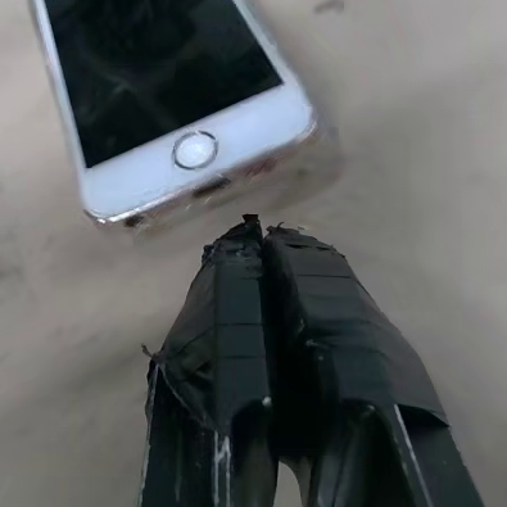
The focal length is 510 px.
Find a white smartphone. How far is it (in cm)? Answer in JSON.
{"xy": [180, 113], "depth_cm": 12.6}
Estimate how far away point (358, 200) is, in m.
0.110
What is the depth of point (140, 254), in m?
0.117
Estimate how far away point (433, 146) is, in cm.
11.1
